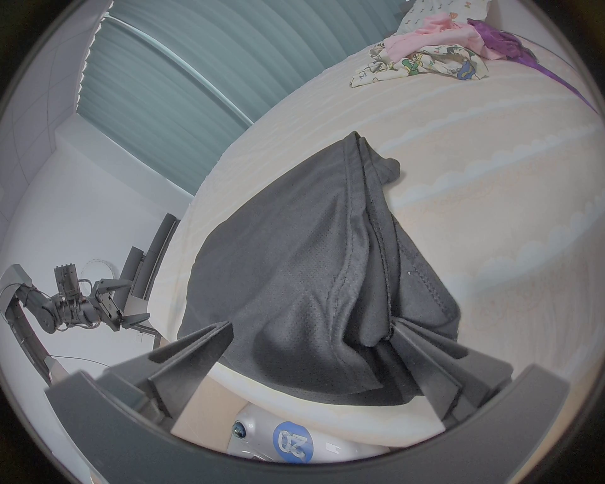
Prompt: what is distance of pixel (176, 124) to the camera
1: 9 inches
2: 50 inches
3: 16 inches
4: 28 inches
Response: 2

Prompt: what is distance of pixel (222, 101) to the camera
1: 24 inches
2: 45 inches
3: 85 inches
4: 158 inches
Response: 2

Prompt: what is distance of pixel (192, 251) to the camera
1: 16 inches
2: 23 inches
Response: 1

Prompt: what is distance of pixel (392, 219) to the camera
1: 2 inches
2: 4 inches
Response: 2

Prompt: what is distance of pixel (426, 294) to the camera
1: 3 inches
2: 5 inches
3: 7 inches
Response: 1

